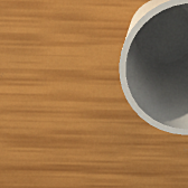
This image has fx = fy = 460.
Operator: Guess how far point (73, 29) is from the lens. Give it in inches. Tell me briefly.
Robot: The distance from the camera to point (73, 29) is 12.0 in.
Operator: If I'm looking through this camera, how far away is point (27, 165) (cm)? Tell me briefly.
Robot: Point (27, 165) appears at a camera distance of 33.5 cm.
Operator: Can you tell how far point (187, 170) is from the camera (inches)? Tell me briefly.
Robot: Point (187, 170) appears at a camera distance of 13.2 in.
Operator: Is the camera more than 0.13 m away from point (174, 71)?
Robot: yes
